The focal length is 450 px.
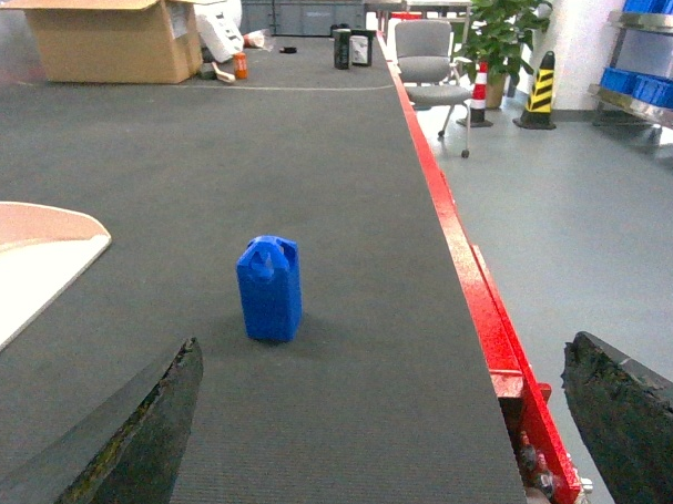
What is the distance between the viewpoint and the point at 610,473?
0.288 feet

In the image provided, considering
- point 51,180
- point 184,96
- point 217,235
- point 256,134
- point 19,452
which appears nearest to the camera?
point 19,452

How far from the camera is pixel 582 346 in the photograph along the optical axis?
0.308ft

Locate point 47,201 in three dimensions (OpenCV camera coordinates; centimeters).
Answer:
(-44.9, -7.9, 69.0)

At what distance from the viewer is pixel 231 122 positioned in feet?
3.515

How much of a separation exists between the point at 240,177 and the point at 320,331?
0.446m

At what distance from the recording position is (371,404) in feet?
1.126

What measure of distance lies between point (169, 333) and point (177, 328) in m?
0.011

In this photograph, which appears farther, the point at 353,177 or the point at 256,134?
the point at 256,134

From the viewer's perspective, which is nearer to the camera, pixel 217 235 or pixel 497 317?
pixel 497 317

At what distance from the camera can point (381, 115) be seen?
1113 mm

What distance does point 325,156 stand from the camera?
34.37 inches

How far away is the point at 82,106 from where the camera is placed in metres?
1.219

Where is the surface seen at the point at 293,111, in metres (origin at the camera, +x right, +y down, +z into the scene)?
(-0.112, -0.365, 1.162)

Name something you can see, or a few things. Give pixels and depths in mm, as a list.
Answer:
- tray (24, 273): 506 mm

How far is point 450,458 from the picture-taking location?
11.96 inches

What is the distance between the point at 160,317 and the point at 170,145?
23.52 inches

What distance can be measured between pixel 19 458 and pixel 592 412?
14.40 inches
